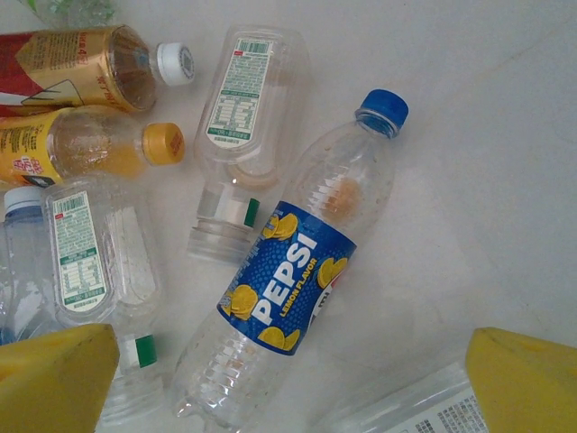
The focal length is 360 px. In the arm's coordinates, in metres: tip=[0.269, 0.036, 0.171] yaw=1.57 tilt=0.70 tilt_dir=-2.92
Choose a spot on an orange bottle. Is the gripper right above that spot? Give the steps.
Orange bottle: pixel (81, 149)
Spot straight below the gripper: (331, 313)
Error right in the image ≈ -0.165 m
Error up in the image ≈ 0.108 m
Image right, in the arm's axes = (cos(yaw), sin(yaw)) = (cos(1.57), sin(1.57)) = (0.001, 1.000)
Image up, in the arm's axes = (-sin(yaw), cos(yaw)) = (-1.000, 0.001)
Move = error right × image right + error up × image up = -0.165 × (0.001, 1.000) + 0.108 × (-1.000, 0.001) = (-0.108, -0.165) m
New position = tip + move = (0.269, 0.036) + (-0.108, -0.165) = (0.161, -0.129) m
Length of the move = √((-0.108)² + (-0.165)²) = 0.197 m
Lined up (within 0.02 m)? 0.197 ≥ 0.02, so no
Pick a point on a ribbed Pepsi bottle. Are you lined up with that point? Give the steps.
Ribbed Pepsi bottle: pixel (288, 289)
Spot straight below the gripper: (331, 313)
Error right in the image ≈ -0.019 m
Error up in the image ≈ 0.015 m
Image right, in the arm's axes = (cos(yaw), sin(yaw)) = (cos(1.57), sin(1.57)) = (0.001, 1.000)
Image up, in the arm's axes = (-sin(yaw), cos(yaw)) = (-1.000, 0.001)
Move = error right × image right + error up × image up = -0.019 × (0.001, 1.000) + 0.015 × (-1.000, 0.001) = (-0.015, -0.019) m
New position = tip + move = (0.269, 0.036) + (-0.015, -0.019) = (0.254, 0.017) m
Length of the move = √((-0.015)² + (-0.019)²) = 0.024 m
Lined up (within 0.02 m)? 0.024 ≥ 0.02, so no
